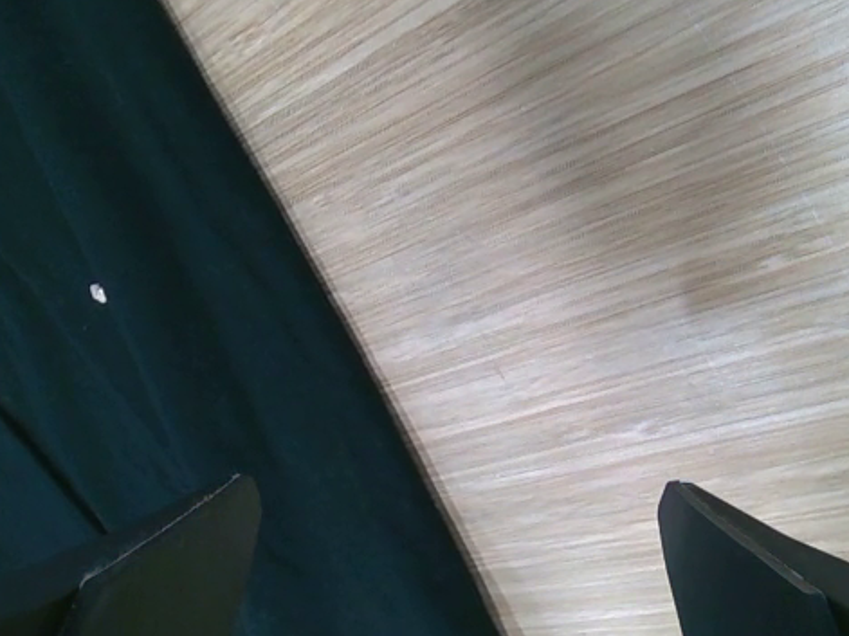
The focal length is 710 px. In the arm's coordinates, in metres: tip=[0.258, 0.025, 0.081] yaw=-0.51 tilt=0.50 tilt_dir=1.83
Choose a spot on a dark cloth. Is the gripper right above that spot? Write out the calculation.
Dark cloth: pixel (63, 154)
Where the gripper would land: (538, 357)
Gap right in the image ≈ -0.152 m
Gap up in the image ≈ 0.048 m
Image right, in the arm's axes = (cos(yaw), sin(yaw)) = (cos(-0.51), sin(-0.51)) = (0.873, -0.488)
Image up, in the arm's axes = (-sin(yaw), cos(yaw)) = (0.488, 0.873)
Move = gap right · image right + gap up · image up = -0.152 · (0.873, -0.488) + 0.048 · (0.488, 0.873) = (-0.109, 0.116) m
Goal = tip + move = (0.258, 0.025) + (-0.109, 0.116) = (0.149, 0.141) m
Length of the move = √((-0.109)² + 0.116²) = 0.159 m
Lined up (within 0.02 m)? 0.159 ≥ 0.02, so no
